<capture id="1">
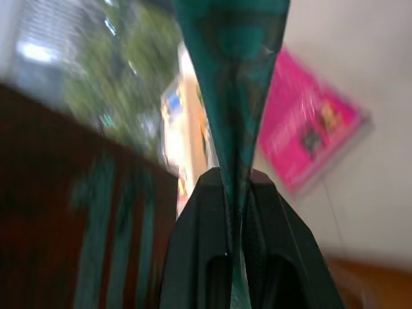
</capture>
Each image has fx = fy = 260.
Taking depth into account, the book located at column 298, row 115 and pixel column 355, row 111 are 8.6 centimetres apart.
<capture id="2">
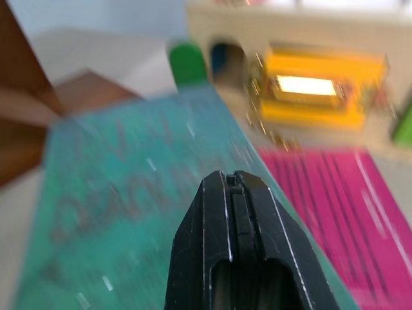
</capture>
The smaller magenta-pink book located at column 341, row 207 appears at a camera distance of 18.2 centimetres.
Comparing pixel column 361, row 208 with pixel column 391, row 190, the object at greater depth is pixel column 391, row 190.
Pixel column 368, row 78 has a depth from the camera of 19.9 centimetres.
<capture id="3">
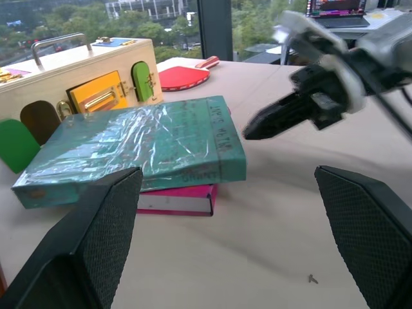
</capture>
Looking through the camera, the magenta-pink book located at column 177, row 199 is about 25.3 centimetres away.
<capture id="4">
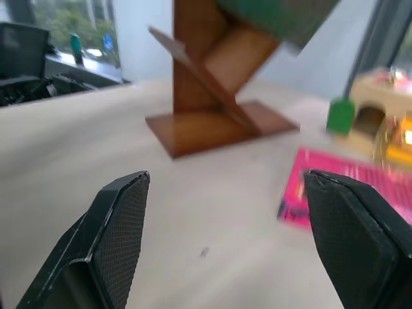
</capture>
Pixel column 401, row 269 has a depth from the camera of 5.6 centimetres.
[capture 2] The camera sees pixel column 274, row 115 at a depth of 24.3 centimetres.
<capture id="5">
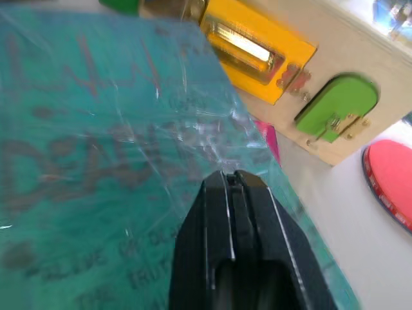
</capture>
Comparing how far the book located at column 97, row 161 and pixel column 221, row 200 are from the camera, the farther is the book located at column 97, row 161.
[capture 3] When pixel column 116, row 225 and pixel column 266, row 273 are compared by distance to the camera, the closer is pixel column 116, row 225.
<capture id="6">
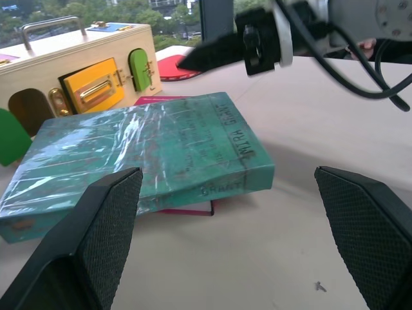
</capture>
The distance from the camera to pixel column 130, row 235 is 8.7 centimetres.
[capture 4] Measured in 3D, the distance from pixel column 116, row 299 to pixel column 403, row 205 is 37.7 centimetres.
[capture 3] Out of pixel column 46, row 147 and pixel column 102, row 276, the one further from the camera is pixel column 46, row 147.
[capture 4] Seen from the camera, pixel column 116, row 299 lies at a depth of 6.7 centimetres.
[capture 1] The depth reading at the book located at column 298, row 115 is 39.8 centimetres.
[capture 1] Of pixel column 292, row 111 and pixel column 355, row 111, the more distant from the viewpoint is pixel column 292, row 111.
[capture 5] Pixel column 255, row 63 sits 21.3 centimetres from the camera.
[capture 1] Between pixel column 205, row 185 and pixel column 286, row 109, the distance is 37.9 centimetres.
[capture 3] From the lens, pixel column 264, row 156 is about 34.1 centimetres away.
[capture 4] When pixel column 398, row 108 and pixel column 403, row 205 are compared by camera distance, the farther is pixel column 398, row 108.
